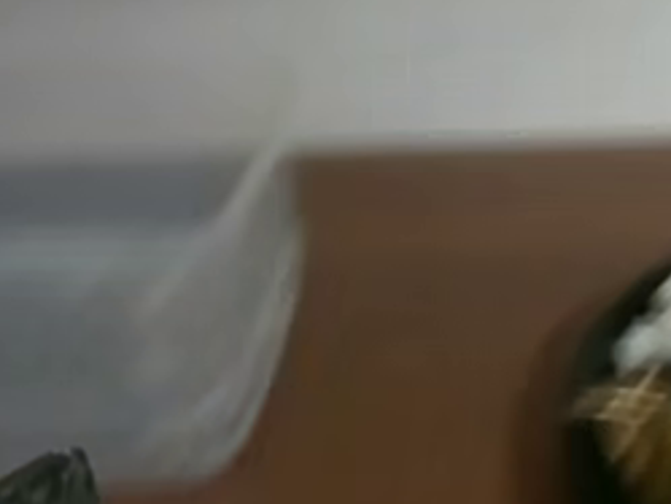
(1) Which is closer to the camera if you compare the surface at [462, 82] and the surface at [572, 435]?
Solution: surface at [572, 435]
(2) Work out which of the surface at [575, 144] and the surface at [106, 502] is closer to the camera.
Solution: surface at [106, 502]
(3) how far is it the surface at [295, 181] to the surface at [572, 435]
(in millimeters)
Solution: 306
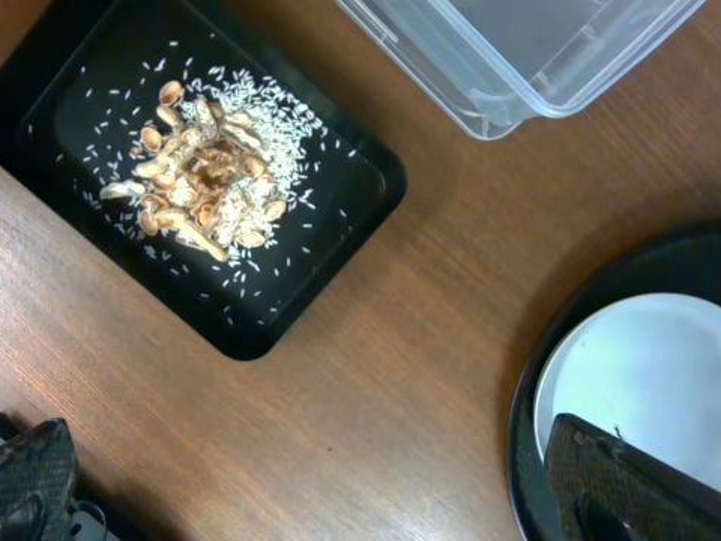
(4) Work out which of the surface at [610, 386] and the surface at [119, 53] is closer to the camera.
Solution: surface at [119, 53]
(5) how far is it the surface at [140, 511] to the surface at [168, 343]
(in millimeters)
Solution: 148
